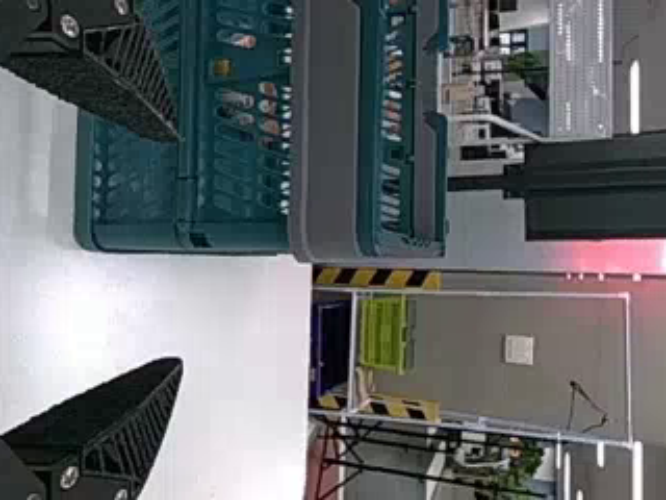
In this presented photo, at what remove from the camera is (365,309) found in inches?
78.27

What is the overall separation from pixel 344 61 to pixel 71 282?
0.870 ft

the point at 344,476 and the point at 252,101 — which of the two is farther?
the point at 344,476

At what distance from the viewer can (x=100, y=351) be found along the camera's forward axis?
38.5 centimetres

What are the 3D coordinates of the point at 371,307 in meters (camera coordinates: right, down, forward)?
(0.171, 0.250, 1.979)

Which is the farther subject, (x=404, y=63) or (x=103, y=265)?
(x=404, y=63)

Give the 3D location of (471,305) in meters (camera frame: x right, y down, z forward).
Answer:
(0.671, 0.267, 2.152)

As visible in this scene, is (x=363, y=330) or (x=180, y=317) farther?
(x=363, y=330)

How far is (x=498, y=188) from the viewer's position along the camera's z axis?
1413 mm

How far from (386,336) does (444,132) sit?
148.9cm

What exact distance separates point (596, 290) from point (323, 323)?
122.3cm

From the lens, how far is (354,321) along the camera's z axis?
6.371 ft

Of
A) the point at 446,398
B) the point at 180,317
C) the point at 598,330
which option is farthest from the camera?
the point at 446,398

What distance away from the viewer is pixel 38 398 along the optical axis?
336 millimetres

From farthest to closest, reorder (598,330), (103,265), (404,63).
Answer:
(598,330) → (404,63) → (103,265)

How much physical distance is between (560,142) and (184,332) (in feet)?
4.60

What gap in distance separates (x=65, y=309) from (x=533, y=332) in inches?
80.64

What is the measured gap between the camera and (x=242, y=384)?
580mm

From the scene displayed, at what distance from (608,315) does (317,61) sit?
6.828 feet

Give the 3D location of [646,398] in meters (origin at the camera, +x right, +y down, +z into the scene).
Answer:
(1.338, 0.636, 1.844)

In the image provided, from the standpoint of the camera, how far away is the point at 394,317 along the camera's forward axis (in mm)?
1937

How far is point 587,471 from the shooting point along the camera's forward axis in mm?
4236

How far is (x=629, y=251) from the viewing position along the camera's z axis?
1.92 meters
